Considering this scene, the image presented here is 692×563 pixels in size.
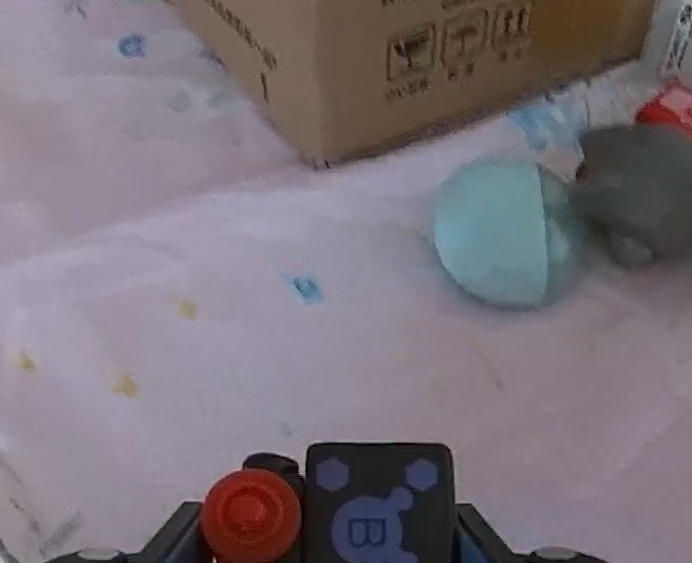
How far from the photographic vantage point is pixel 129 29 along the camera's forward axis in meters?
0.345

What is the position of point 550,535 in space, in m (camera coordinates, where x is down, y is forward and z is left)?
(0.066, 0.185, -0.054)

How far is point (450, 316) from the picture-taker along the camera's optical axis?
0.232 meters

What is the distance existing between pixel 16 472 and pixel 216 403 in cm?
6.1

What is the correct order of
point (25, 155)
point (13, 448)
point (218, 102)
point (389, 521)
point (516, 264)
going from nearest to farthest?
point (389, 521) < point (13, 448) < point (516, 264) < point (25, 155) < point (218, 102)

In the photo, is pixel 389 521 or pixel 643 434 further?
pixel 643 434

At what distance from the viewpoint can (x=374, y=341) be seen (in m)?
0.226

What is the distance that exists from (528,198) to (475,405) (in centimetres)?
7.1

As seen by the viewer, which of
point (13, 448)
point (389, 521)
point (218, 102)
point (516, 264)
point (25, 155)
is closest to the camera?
point (389, 521)

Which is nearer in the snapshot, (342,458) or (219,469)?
(342,458)

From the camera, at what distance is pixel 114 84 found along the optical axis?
0.313 metres

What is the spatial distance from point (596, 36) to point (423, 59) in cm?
9.6

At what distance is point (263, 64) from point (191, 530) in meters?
0.193

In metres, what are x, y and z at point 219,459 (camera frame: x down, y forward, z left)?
(0.048, 0.198, 0.034)

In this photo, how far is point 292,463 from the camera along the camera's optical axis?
0.143 m

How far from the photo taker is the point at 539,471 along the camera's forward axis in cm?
19.7

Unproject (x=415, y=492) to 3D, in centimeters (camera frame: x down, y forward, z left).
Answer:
(3.8, 13.2, -1.3)

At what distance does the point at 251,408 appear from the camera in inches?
8.23

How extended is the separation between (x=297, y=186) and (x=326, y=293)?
48mm

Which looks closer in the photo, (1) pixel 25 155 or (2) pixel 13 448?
(2) pixel 13 448

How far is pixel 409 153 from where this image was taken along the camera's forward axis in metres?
0.278

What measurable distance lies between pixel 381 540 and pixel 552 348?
115mm

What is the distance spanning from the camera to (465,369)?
0.720 ft
